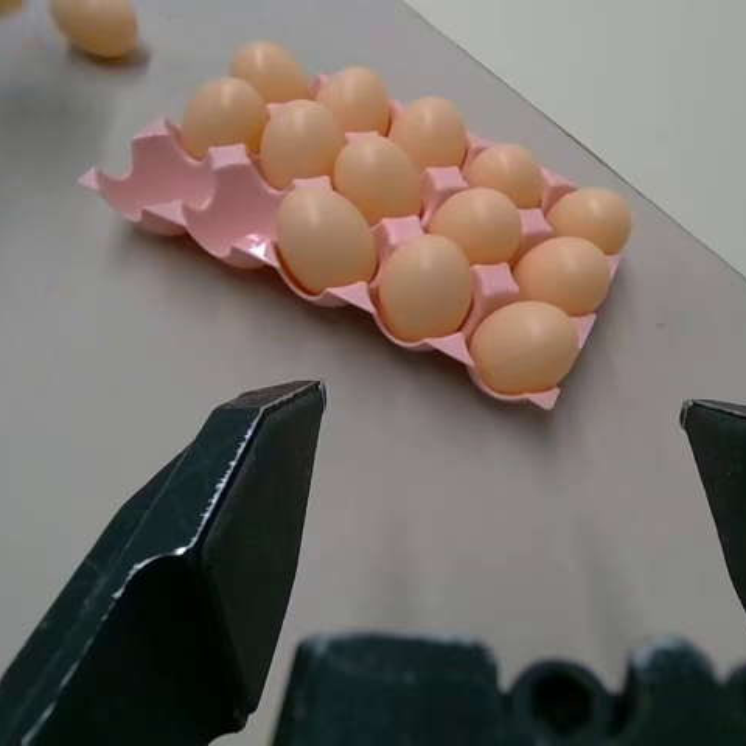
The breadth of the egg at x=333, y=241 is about 3.7 centimetres.
